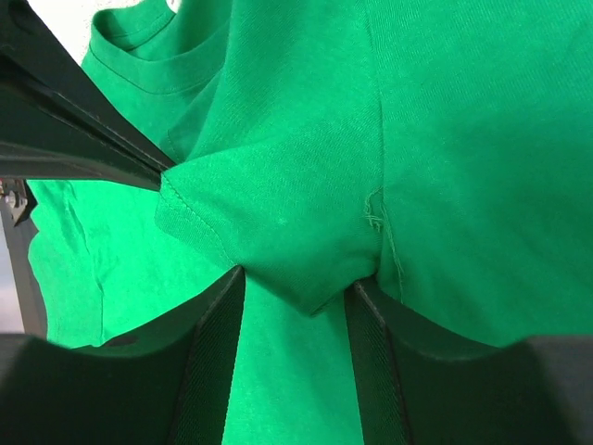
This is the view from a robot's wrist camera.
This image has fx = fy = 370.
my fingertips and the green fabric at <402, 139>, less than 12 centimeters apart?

yep

